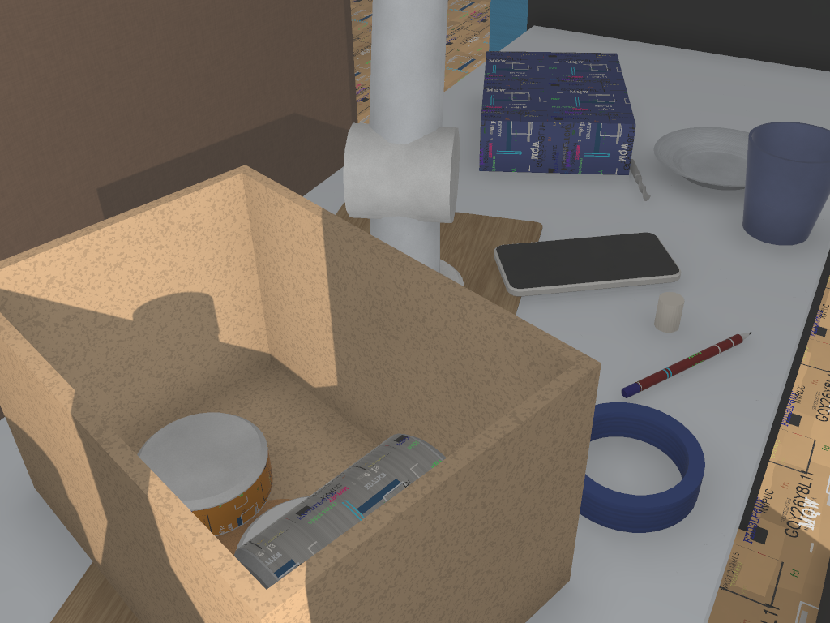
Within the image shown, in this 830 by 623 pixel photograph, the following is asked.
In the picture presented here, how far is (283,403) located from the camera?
0.64 m

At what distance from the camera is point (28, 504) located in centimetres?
57.2

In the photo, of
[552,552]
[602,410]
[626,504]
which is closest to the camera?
[552,552]

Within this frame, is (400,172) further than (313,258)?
Yes

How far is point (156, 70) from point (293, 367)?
26.44 inches

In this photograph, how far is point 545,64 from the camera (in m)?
1.04

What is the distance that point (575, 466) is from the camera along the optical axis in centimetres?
44.5

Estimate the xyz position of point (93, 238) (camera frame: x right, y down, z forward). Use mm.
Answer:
(-196, -44, 522)

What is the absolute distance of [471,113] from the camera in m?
1.07

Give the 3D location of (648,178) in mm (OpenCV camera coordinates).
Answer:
(253, -144, 926)

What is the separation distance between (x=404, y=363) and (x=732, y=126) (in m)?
0.68

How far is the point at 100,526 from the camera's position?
1.506ft

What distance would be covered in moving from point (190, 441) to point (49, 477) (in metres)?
0.09

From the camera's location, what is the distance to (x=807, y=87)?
1120mm

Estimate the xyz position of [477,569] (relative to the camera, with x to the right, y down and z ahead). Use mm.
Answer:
(30, 125, 414)

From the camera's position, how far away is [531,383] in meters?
0.45

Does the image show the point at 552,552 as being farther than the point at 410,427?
No

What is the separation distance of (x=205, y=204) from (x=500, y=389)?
0.791ft

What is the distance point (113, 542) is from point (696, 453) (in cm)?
36.5

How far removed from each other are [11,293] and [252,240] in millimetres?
168

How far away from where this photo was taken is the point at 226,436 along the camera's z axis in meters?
0.56

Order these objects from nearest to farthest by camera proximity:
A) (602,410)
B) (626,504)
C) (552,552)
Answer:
(552,552), (626,504), (602,410)

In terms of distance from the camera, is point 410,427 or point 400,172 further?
point 400,172
